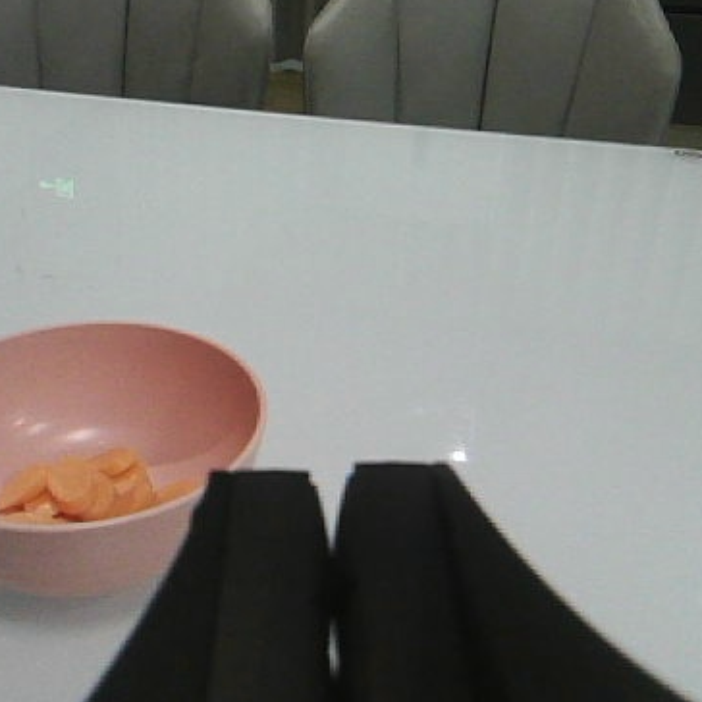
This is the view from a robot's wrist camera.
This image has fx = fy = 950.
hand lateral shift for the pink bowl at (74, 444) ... Left 10.6 cm.
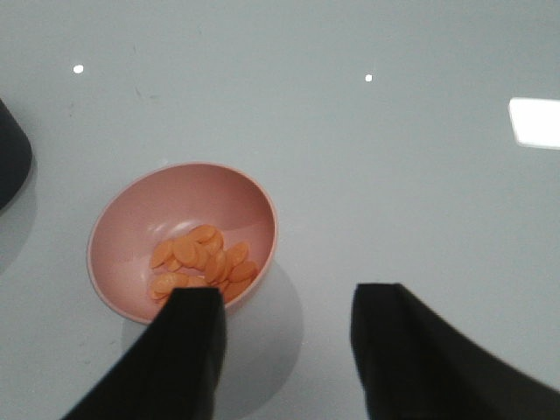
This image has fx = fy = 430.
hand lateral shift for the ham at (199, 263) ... Left 6.5 cm.
